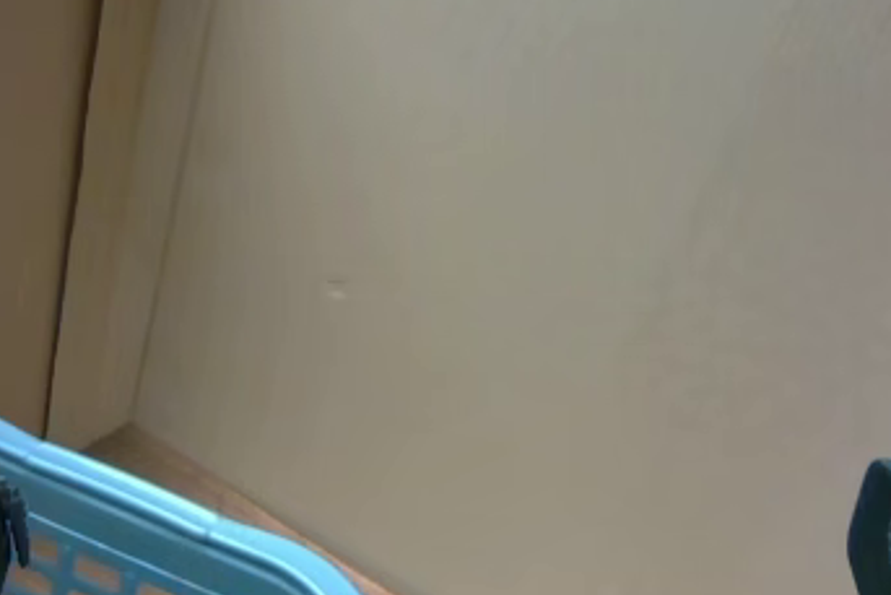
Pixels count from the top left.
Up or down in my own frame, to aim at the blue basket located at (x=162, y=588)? Down in the wrist-cam view.
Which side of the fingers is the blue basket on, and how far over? My estimate is 131 mm left.
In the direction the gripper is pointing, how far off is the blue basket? Something like 213 mm.
